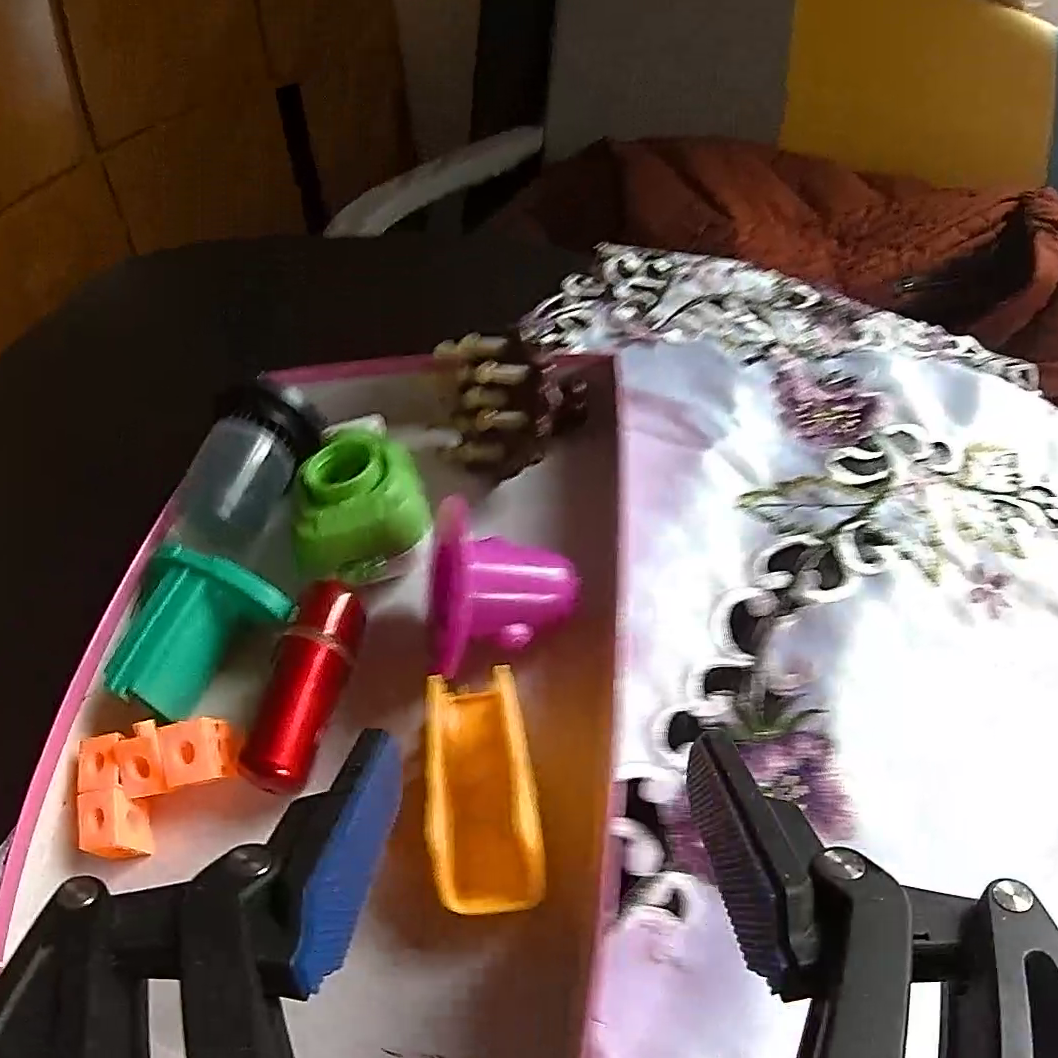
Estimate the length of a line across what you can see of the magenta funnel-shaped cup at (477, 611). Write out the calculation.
Physical size: about 4.6 cm
Opposite edges: (442, 675), (516, 543)
Apparent size = sqrt((516 - 442)^2 + (675 - 543)^2) = 151 px
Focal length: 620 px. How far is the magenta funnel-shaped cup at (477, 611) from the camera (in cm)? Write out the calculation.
Distance from the camera = focal length * physical size / apparent size = 620 * 4.6 / 151 = 18.9 cm
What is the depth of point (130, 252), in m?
0.72
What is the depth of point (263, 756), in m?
0.16
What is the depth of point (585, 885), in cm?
15.5
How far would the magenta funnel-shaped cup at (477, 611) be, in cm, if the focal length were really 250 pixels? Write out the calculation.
Distance from the camera = focal length * physical size / apparent size = 250 * 4.6 / 151 = 7.6 cm
